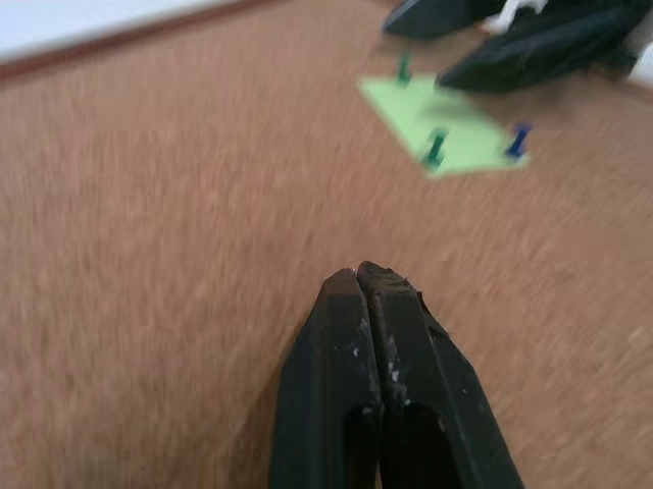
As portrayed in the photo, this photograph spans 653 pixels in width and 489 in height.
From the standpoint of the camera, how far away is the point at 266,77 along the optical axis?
0.627ft

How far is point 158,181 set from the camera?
13.2 cm

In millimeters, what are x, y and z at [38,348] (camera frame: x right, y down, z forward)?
(-66, 24, 91)

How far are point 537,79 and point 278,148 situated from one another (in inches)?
4.64

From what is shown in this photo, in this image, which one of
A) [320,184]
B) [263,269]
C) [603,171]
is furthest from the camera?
[603,171]

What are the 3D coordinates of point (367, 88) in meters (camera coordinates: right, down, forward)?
(0.020, -0.077, 0.196)

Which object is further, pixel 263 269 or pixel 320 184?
pixel 320 184

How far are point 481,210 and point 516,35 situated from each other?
81 millimetres

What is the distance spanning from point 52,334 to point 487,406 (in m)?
0.10

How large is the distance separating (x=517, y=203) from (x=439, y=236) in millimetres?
41

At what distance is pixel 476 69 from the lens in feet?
0.55

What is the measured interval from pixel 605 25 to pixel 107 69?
214mm

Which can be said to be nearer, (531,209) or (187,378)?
(187,378)

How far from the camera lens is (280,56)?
8.22 inches

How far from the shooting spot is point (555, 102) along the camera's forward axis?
0.696 ft

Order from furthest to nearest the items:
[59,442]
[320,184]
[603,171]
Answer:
[603,171], [320,184], [59,442]

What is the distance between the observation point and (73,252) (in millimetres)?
110

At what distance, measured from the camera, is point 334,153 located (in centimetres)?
15.5

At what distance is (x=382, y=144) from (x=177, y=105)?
8.5cm

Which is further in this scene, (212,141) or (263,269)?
(212,141)

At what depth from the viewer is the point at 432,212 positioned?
0.457ft

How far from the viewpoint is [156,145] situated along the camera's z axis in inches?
5.74

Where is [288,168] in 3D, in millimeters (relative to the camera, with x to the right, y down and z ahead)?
(-14, -28, 145)
